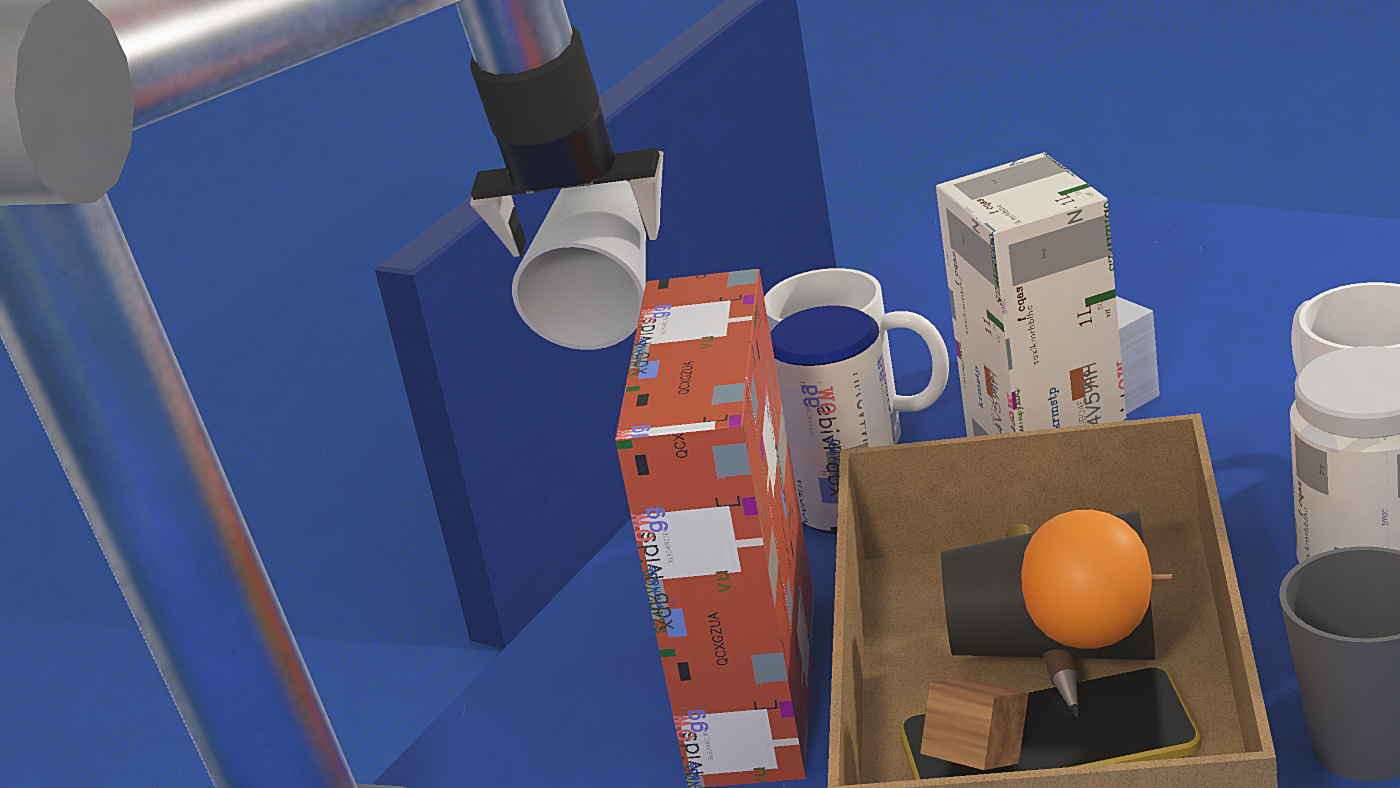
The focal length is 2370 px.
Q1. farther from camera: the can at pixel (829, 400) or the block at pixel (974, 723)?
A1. can

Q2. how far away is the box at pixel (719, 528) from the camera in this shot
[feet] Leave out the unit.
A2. 3.7

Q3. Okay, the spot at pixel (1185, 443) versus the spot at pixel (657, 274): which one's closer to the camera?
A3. spot at pixel (1185, 443)

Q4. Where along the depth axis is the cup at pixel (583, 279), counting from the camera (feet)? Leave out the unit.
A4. 4.5

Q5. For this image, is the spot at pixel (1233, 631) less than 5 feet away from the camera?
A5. yes

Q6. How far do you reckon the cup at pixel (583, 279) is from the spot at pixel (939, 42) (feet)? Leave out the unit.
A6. 9.4

